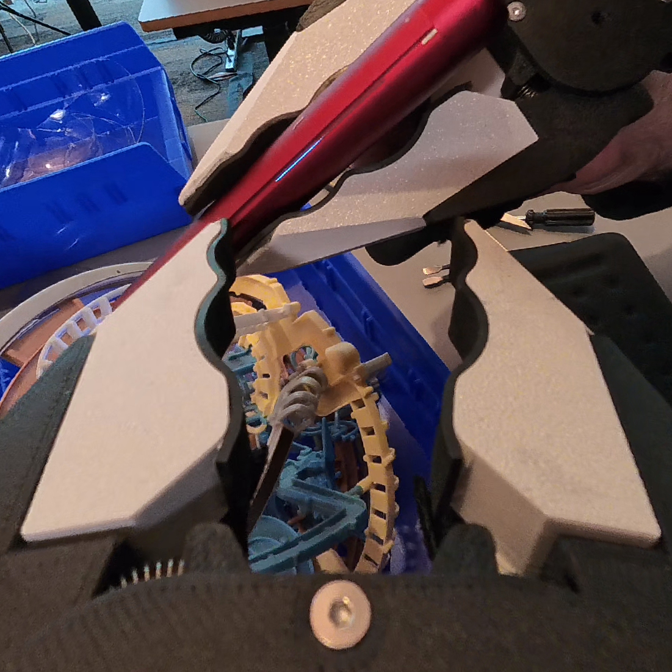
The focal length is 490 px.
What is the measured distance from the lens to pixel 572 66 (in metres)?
0.127

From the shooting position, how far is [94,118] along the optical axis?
474 millimetres

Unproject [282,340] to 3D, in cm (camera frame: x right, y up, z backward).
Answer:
(-2.3, 0.1, -21.2)

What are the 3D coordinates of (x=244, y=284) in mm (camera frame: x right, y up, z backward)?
(-42, 27, -227)

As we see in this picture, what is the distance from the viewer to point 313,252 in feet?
0.486

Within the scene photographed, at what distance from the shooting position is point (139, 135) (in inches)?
19.93

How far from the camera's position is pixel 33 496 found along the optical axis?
0.223 feet

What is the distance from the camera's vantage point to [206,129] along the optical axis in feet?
1.681

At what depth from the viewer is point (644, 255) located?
359 millimetres

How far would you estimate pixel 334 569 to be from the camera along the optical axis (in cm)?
21.6

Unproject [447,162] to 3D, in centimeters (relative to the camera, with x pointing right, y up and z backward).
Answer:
(3.2, 5.2, -13.6)

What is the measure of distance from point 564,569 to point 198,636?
0.042m

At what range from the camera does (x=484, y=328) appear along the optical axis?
0.092 m
